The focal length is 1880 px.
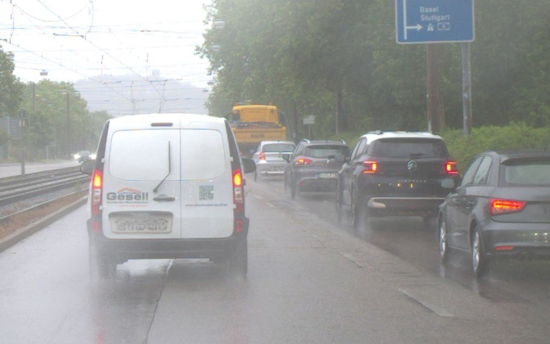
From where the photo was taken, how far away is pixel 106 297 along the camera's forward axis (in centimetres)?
1835

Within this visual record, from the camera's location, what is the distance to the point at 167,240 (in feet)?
63.5

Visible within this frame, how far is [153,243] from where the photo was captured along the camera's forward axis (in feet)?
63.6

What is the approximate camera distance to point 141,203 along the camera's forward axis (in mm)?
19375

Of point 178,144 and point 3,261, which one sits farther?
point 3,261

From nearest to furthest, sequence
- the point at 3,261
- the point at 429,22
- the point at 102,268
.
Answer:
the point at 102,268
the point at 3,261
the point at 429,22

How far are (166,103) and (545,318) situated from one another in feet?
14.9

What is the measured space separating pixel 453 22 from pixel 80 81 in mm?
44797

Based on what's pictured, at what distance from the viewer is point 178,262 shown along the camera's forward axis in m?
19.6

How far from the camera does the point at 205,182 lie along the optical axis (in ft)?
63.6

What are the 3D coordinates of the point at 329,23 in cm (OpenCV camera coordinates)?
(211, -577, 7413)

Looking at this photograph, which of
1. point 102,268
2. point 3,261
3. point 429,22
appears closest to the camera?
point 102,268

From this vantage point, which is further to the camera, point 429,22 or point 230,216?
point 429,22

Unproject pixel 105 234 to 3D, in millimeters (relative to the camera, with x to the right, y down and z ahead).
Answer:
(-1727, 635, 19122)

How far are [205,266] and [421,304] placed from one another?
3.03m

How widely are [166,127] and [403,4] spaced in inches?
1759

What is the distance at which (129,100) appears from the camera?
19309 millimetres

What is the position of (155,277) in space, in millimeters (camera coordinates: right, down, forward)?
(-1237, 1077, 19350)

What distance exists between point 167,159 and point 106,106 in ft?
2.75

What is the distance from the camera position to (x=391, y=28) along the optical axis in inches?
2499

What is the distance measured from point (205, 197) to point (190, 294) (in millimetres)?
1016

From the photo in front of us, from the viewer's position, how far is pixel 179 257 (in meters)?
19.3
